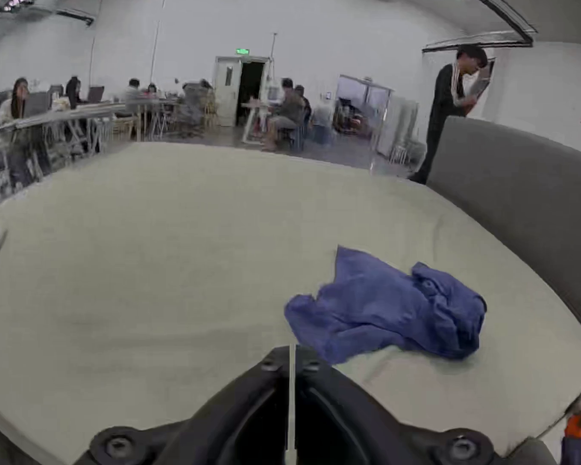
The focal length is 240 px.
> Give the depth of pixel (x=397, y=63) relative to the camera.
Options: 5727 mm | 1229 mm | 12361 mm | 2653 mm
5727 mm
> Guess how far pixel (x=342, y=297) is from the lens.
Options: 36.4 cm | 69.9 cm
36.4 cm
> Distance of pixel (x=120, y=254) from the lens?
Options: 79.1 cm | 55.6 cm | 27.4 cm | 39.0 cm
39.0 cm
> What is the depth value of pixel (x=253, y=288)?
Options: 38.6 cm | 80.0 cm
38.6 cm
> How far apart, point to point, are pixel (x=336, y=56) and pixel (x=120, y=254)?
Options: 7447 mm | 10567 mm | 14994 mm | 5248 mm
7447 mm
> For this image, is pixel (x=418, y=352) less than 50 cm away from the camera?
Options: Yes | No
Yes
